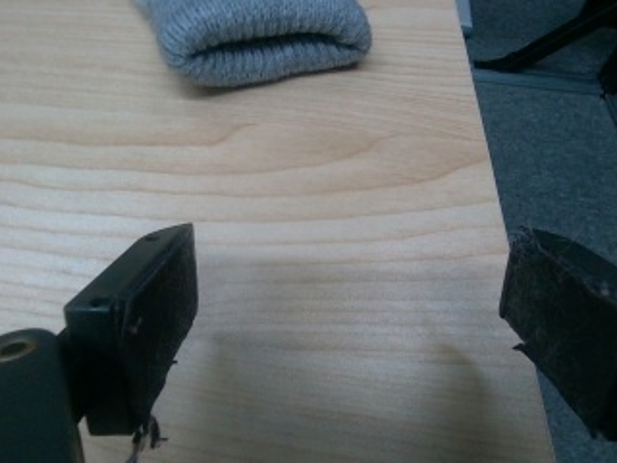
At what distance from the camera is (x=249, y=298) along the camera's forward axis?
12.1cm

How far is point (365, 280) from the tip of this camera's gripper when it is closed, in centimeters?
1.8

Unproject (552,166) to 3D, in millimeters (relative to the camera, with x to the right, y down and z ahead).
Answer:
(603, -160, 1032)

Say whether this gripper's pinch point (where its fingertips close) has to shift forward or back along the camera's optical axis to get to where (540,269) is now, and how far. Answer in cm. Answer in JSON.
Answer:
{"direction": "back", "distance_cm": 3.2}

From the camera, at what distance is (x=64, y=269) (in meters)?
0.124

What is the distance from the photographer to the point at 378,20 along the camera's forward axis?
0.691 feet

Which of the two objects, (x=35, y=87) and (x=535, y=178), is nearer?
(x=35, y=87)

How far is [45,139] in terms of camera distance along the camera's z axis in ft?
0.510

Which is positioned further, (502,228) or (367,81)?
(367,81)

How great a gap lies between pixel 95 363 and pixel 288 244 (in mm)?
75

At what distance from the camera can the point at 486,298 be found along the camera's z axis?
0.405ft

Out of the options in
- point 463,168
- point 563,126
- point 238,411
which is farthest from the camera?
point 563,126

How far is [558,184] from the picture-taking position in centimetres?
100.3

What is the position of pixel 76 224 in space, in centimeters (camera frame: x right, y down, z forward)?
(-7.4, -0.2, 13.4)

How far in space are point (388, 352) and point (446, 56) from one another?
146mm

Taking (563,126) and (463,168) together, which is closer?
(463,168)

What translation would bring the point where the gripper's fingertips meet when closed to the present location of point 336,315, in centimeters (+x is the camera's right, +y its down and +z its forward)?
(-0.1, 1.7, 0.6)

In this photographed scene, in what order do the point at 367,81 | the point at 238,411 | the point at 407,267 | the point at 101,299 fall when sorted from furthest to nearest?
the point at 367,81 → the point at 407,267 → the point at 238,411 → the point at 101,299

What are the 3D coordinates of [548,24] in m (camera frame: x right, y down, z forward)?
(0.759, -0.656, 1.316)

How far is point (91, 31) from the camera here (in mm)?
197

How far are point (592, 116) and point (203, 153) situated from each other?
1.323m

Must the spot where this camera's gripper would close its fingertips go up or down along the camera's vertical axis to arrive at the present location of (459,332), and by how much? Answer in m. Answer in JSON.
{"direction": "down", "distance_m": 0.022}

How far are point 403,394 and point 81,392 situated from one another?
0.244ft

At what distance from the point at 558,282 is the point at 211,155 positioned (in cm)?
11.8

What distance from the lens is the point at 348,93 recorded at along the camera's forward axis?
0.176m

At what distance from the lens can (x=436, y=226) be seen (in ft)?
0.451

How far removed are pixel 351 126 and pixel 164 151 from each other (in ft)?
0.235
